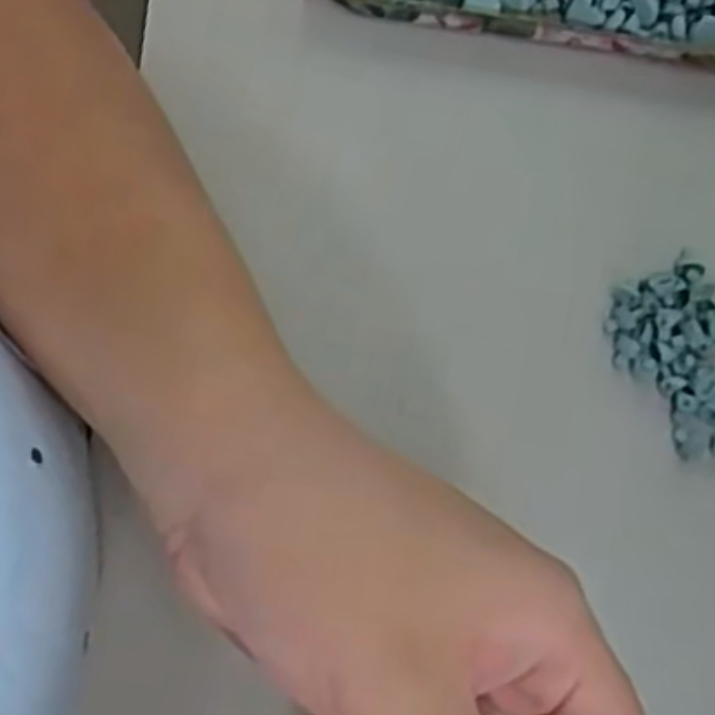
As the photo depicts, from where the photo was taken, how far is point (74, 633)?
0.901ft

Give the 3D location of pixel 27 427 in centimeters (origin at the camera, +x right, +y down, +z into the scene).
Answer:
(-8.0, 1.6, 26.8)

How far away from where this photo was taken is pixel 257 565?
0.221 metres

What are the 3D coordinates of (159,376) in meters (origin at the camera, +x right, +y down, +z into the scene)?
(-0.042, 0.004, 0.234)

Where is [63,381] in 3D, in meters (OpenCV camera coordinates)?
(-0.072, 0.006, 0.271)

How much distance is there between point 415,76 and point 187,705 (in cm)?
20.4

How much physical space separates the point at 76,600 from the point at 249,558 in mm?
75

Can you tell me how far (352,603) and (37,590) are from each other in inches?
3.45

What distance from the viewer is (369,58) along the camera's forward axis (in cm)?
35.9

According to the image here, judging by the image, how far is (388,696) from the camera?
0.213 metres

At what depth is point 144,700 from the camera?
0.976 feet

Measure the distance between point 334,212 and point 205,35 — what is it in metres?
0.078

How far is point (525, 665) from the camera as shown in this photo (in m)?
0.230

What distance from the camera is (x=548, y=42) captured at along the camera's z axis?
351 mm

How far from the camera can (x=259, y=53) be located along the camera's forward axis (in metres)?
0.366

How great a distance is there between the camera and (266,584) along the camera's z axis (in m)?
0.220
